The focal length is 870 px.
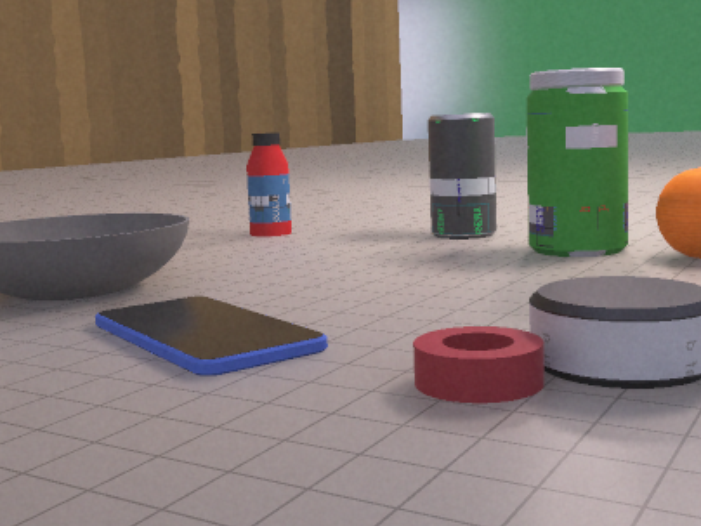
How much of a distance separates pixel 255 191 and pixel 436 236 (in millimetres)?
203

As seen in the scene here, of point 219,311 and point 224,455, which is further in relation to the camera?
point 219,311

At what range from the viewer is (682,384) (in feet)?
1.24

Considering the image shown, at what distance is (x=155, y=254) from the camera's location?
0.62m

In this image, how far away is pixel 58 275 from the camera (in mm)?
590

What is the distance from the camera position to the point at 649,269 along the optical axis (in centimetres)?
65.2

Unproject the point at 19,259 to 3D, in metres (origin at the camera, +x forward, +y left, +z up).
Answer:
(0.578, 0.218, 0.002)

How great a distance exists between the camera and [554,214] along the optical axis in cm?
72.0

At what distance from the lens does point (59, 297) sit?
2.039 feet

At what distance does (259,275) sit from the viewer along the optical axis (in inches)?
27.60

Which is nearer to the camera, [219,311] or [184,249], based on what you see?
[219,311]

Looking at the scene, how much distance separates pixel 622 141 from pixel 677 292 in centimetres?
34.3

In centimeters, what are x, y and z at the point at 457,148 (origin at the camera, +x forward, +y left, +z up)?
(84.1, -10.3, 11.1)

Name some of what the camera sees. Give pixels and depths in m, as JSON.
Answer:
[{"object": "jar", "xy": [578, 162], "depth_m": 0.704}, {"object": "bottle", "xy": [268, 188], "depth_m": 0.934}, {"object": "phone", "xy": [210, 334], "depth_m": 0.472}]

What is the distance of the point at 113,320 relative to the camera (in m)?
0.52

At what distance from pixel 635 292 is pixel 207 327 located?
0.23 m

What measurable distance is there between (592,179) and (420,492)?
479 mm
